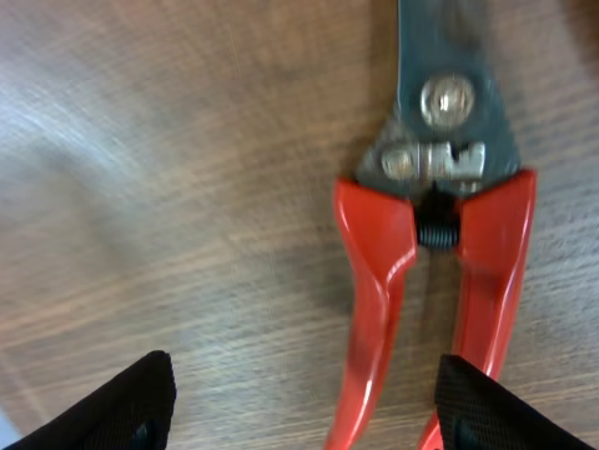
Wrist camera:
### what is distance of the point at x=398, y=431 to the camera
Estimated at 14.9 cm.

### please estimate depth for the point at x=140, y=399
The camera is 7.6 cm from the point at x=140, y=399.

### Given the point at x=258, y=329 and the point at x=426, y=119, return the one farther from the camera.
The farther one is the point at x=258, y=329.

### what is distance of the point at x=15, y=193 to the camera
Roughly 12.6 cm from the viewpoint.

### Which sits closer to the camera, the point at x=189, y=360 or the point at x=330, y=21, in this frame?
The point at x=330, y=21, it seems.

